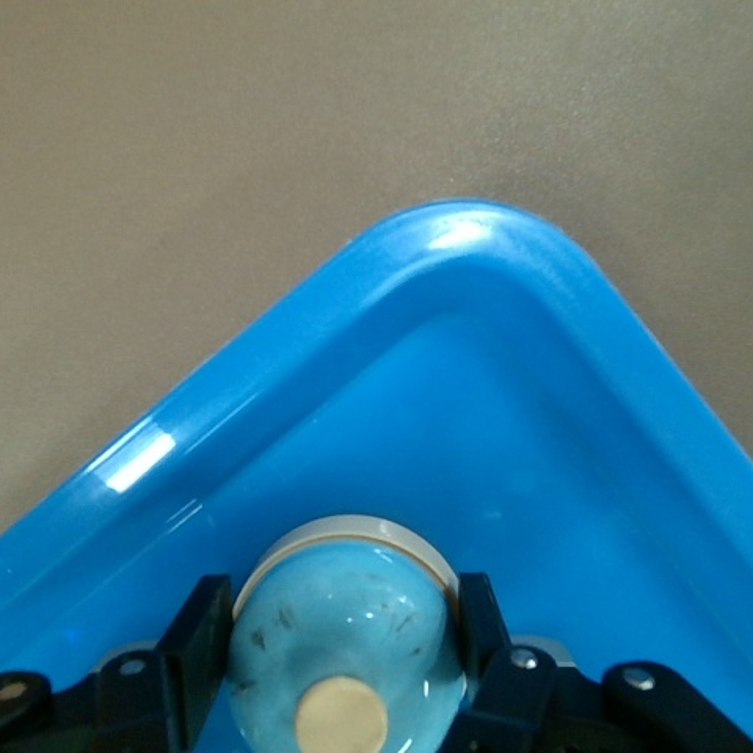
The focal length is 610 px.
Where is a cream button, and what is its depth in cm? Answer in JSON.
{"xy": [339, 714], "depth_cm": 12.5}
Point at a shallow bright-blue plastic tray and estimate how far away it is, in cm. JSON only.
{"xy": [458, 383], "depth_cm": 16.3}
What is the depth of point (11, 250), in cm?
16.9
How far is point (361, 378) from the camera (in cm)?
16.3
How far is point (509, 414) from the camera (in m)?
0.163
